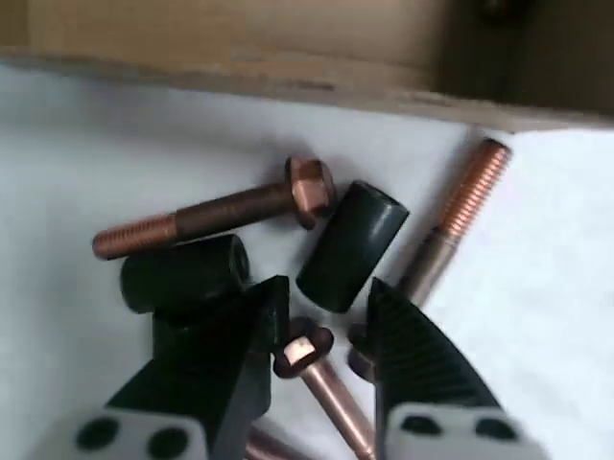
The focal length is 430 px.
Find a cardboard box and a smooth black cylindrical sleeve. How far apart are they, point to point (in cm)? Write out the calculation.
Cardboard box: pixel (231, 39), depth ≈ 12.6 cm
Smooth black cylindrical sleeve: pixel (350, 244), depth ≈ 12.2 cm
Difference in the image plane ≈ 6.8 cm
Depth difference = 12.6 − 12.2 = 0.4 cm
Straight-line distance = √(difference in the image plane² + depth difference²) = √(6.8² + 0.4²) = 6.8 cm
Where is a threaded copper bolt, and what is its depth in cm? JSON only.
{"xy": [305, 352], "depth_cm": 13.1}
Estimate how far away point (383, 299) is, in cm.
12.3
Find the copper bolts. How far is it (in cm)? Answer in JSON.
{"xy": [206, 216], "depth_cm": 13.4}
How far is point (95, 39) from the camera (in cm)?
12.8
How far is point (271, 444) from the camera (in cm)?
15.5
